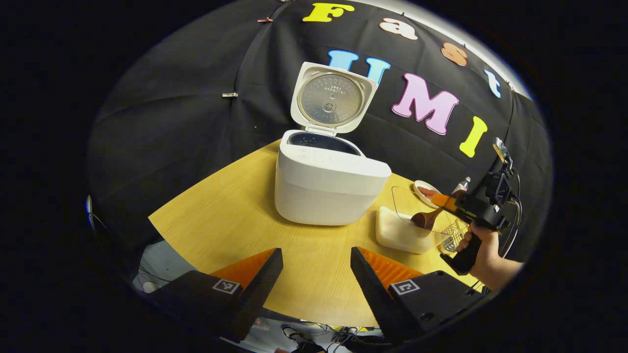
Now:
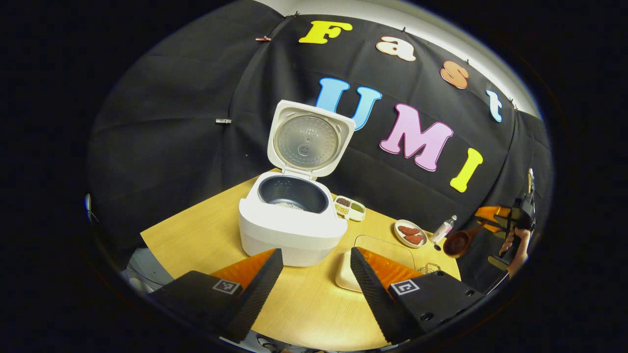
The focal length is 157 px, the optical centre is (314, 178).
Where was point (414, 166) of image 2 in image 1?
[426, 129]
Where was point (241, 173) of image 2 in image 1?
[251, 145]
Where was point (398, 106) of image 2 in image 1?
[406, 75]
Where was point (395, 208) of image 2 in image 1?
[411, 169]
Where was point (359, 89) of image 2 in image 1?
[368, 60]
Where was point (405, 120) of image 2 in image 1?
[414, 87]
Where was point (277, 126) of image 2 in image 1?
[302, 85]
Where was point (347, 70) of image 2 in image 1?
[354, 43]
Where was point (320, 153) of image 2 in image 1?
[344, 109]
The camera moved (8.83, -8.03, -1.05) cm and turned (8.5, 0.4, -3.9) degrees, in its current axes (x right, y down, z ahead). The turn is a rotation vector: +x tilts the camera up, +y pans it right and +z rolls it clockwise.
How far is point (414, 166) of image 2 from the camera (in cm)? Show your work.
In image 1: (426, 129)
Lens distortion: too large to triangulate
Depth by eye ≈ 68.8 cm
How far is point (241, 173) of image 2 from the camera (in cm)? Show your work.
In image 1: (251, 145)
Lens distortion: too large to triangulate
Depth by eye ≈ 96.6 cm
